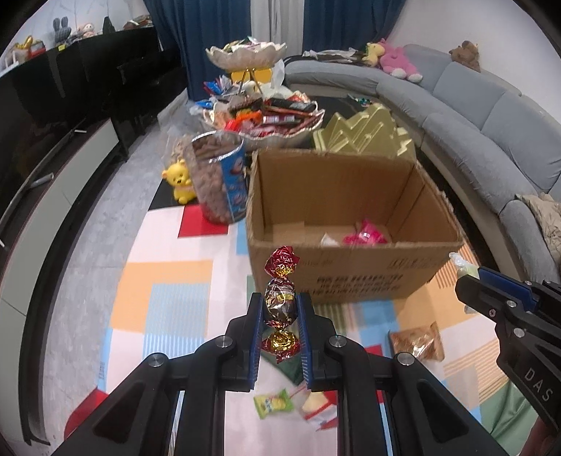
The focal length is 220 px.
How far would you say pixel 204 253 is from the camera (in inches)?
14.12

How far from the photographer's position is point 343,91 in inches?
61.74

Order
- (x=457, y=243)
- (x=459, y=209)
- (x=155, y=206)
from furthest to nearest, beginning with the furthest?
(x=459, y=209), (x=155, y=206), (x=457, y=243)

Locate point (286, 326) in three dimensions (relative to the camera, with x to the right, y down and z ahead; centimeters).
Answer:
(0.3, 5.3, 11.2)

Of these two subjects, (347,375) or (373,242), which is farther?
(373,242)

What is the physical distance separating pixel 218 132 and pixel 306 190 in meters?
0.18

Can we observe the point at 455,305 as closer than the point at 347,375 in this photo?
No

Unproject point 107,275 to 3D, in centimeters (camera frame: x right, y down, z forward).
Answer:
(-77.9, 20.0, 77.1)

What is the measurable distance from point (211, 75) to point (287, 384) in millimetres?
2655

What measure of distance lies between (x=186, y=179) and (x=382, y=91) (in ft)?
5.62

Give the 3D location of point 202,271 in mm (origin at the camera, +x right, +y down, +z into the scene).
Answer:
(-125, 68, 336)

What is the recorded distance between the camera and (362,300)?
0.965ft

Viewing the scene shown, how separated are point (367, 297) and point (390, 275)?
0.229 ft

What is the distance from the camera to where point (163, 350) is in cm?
25.1

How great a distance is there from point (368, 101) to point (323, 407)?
197.5 centimetres

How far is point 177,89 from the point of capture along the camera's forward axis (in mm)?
1819

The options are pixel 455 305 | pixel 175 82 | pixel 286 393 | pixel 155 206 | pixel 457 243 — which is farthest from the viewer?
pixel 175 82

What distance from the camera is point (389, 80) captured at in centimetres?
141.2

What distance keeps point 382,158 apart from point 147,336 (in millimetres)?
424

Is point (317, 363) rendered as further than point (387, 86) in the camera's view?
No

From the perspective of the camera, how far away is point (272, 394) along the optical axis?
0.22 meters

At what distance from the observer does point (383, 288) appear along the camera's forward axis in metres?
0.26

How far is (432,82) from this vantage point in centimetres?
138.7
